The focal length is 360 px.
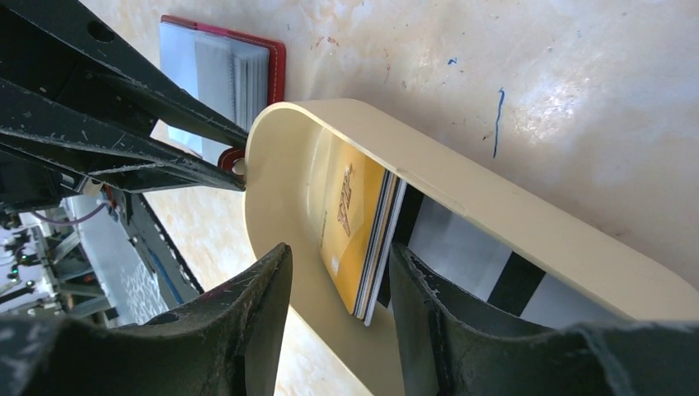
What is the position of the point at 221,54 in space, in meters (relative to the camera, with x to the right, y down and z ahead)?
(-0.078, -0.088, 0.214)

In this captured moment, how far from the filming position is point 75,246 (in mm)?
2918

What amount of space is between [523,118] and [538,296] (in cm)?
6.3

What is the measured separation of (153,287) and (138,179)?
418 mm

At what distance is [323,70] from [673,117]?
0.458 ft

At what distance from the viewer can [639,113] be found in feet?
0.33

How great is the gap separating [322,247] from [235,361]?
0.12 m

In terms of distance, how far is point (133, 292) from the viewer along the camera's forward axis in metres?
0.65

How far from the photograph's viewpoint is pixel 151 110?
19.2 cm

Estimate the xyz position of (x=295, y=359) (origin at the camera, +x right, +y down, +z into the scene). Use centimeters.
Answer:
(-4.4, 12.9, 29.0)

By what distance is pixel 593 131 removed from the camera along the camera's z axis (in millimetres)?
108

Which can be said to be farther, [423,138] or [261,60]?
[261,60]

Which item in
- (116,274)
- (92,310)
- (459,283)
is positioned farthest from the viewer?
(92,310)

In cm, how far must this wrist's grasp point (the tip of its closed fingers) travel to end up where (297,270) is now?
4.9

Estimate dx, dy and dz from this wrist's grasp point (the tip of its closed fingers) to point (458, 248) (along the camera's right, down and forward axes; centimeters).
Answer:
(4.8, -0.1, -0.6)

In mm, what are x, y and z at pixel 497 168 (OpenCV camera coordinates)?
(55, -12, 132)

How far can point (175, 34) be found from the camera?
26.2 centimetres

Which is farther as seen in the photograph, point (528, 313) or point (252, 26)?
point (252, 26)

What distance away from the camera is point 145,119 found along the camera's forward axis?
202 mm

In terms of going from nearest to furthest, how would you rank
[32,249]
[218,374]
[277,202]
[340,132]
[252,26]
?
[218,374]
[340,132]
[277,202]
[252,26]
[32,249]

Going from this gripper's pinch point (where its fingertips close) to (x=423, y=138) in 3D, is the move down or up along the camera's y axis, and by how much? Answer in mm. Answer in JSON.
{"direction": "up", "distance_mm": 44}

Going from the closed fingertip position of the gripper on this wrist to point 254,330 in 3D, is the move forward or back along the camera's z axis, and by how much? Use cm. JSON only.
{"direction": "back", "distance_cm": 5.9}

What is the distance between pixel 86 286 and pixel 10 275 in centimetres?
62.4

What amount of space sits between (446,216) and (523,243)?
56mm

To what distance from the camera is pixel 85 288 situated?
10.252ft

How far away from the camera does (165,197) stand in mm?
409

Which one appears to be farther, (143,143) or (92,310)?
(92,310)
